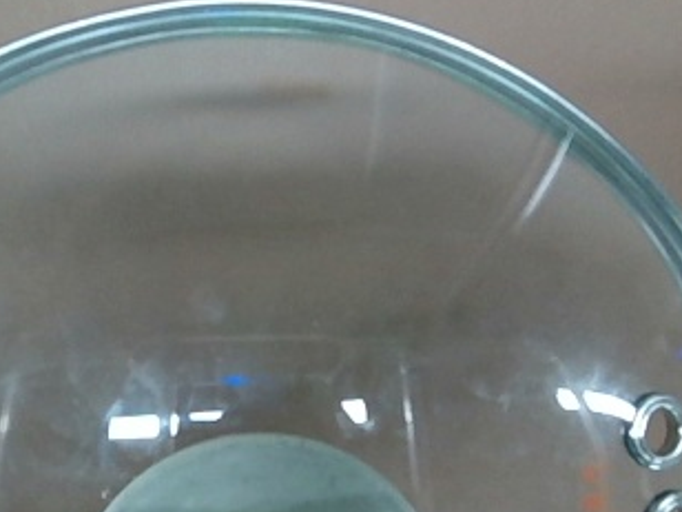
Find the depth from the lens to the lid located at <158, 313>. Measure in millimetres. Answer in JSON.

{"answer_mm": 300}

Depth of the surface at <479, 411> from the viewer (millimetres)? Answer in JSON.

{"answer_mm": 309}

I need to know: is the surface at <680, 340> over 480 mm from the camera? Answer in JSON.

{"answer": false}

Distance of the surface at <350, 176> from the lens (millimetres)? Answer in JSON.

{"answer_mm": 306}

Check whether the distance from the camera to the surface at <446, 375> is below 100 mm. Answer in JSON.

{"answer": false}

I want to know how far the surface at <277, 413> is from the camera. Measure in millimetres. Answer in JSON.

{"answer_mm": 297}

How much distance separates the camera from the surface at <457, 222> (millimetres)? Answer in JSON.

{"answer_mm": 310}

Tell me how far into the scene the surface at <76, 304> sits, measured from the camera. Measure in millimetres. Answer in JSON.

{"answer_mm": 293}

